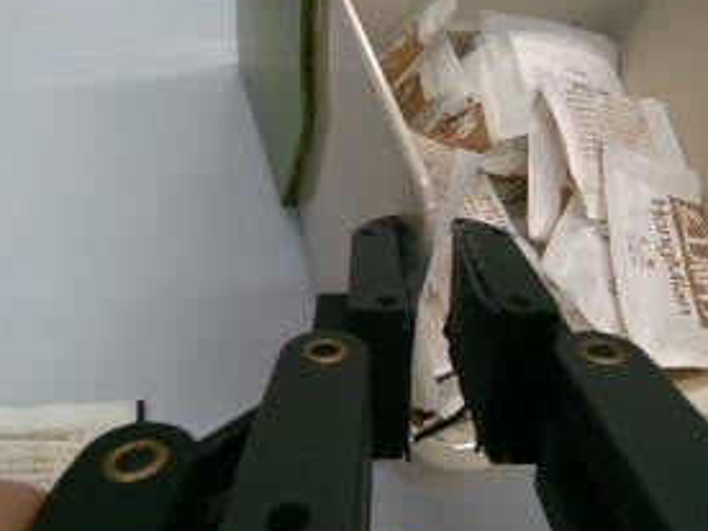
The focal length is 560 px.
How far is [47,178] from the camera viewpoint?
0.773 feet

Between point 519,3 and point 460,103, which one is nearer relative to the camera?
point 460,103

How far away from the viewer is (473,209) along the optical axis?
16.5cm

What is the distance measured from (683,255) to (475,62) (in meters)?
0.09

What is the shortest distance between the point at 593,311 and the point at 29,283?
0.19 m

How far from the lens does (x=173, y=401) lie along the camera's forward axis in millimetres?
179

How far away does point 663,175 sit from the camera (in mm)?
175

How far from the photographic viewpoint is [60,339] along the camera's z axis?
0.19 meters

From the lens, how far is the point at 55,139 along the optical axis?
0.826 ft

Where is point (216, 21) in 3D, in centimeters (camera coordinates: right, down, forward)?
(-8.3, -14.8, 33.7)

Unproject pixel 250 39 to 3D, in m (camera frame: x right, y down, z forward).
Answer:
(-0.047, -0.103, 0.254)

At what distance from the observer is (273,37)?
0.20 metres

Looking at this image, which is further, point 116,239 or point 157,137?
point 157,137

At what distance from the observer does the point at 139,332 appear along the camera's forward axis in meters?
0.19

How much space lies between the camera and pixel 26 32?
305mm

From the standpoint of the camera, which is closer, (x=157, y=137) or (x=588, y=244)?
(x=588, y=244)

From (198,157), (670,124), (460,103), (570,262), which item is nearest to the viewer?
(570,262)

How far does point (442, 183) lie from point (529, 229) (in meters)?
0.04

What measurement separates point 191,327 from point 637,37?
197mm

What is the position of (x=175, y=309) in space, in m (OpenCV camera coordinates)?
(-0.064, 0.016, 0.202)

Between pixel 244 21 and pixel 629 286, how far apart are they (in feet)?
0.68

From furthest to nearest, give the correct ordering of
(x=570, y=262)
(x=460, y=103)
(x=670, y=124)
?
1. (x=670, y=124)
2. (x=460, y=103)
3. (x=570, y=262)

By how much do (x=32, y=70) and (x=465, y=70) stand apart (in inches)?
8.87
